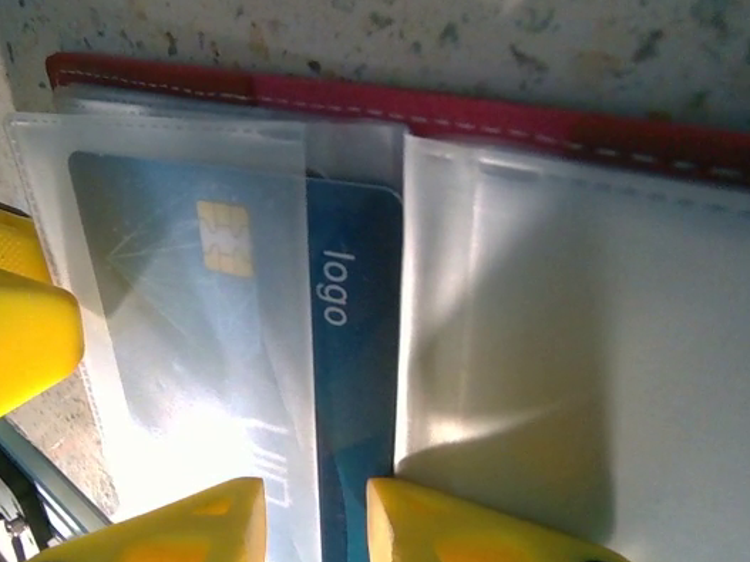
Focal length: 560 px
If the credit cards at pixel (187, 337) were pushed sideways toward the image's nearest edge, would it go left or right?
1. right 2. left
2
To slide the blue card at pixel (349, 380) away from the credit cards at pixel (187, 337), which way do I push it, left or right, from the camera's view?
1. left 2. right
2
